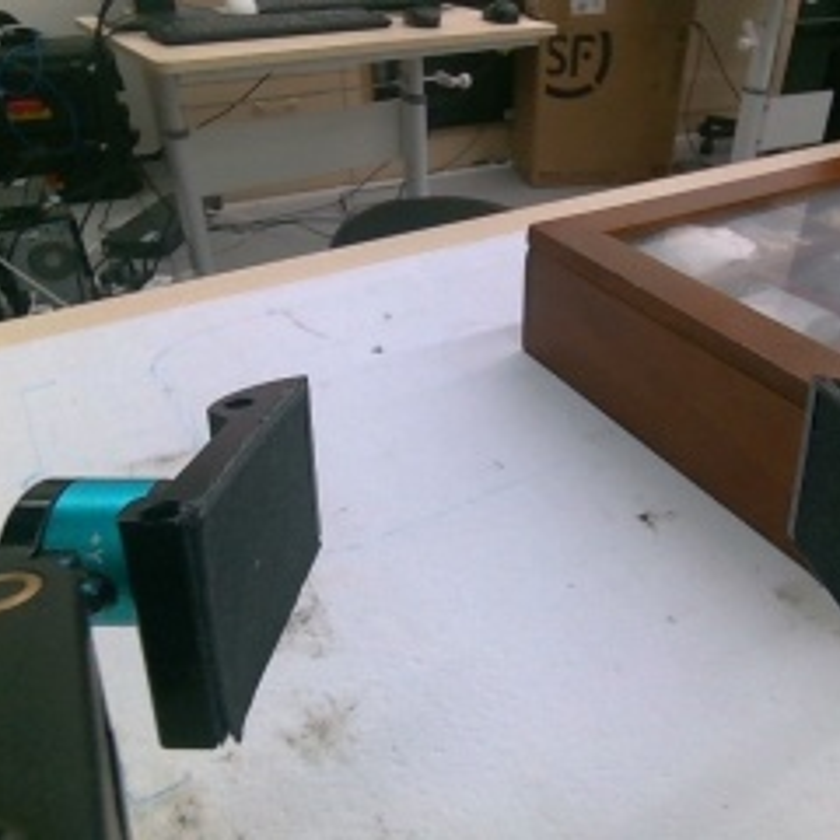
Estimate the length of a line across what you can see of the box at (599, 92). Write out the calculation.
Physical span ≈ 59.8 cm
Edge pixels: (516, 92), (680, 92)
Span in pixels = 680 − 516 = 164 px
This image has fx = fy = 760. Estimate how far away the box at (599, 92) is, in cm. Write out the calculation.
Distance = focal length × physical span ÷ span in pixels = 760 × 59.8 ÷ 164 = 277.1 cm
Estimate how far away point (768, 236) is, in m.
0.336
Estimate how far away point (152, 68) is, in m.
1.188
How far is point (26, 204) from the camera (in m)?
1.460
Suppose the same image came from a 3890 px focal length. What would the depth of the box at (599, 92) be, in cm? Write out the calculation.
Distance = focal length × physical span ÷ span in pixels = 3890 × 59.8 ÷ 164 = 1418.4 cm
